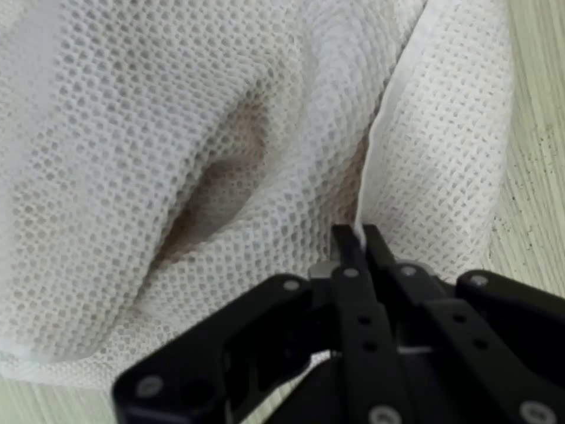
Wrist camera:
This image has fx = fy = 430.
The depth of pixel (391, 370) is 8.0 cm.
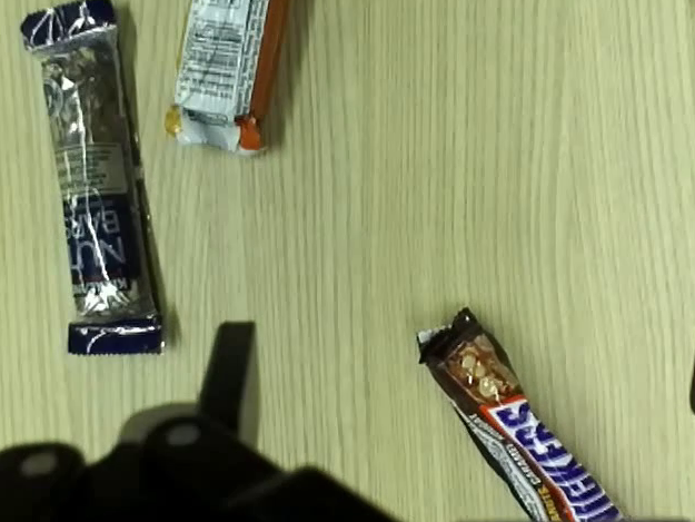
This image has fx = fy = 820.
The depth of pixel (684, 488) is 34.4 cm.
